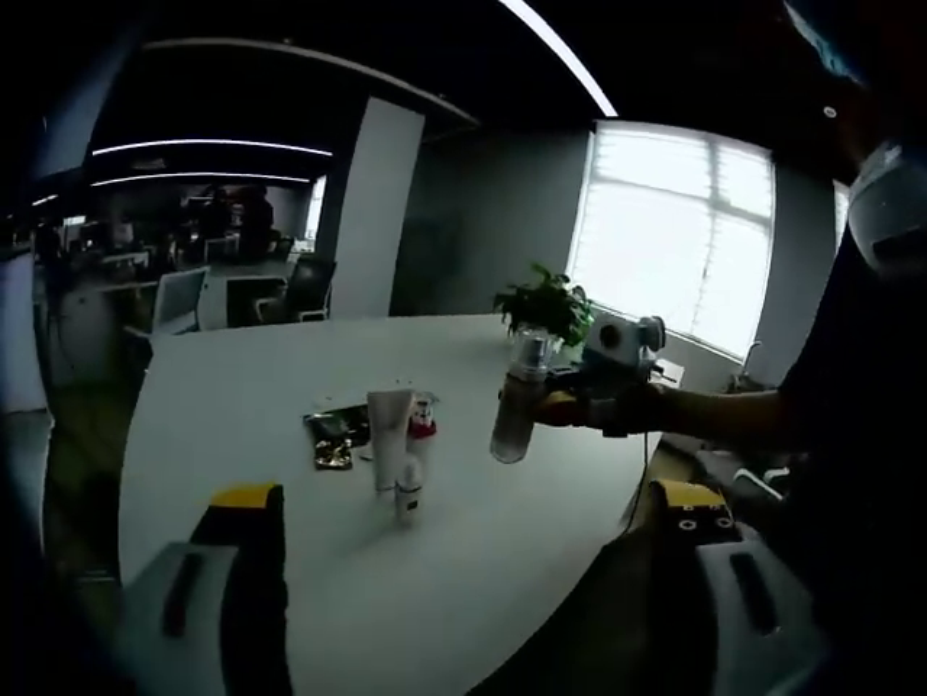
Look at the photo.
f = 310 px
the bottle near <523, 390> width, estimated (mm):
31
distance the bottle near <523, 390> to the potted plant near <555, 305> (mm):
931
